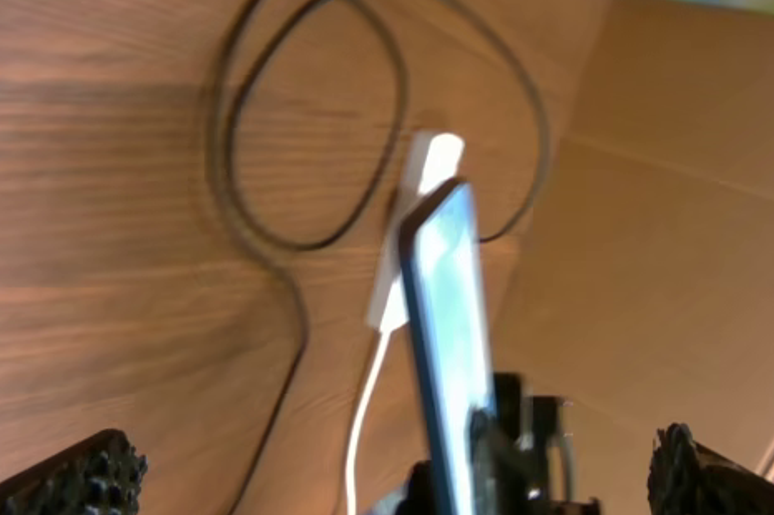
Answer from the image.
Input: Distance from the end of the fingers to the phone, please.
Output: Approximately 103 millimeters
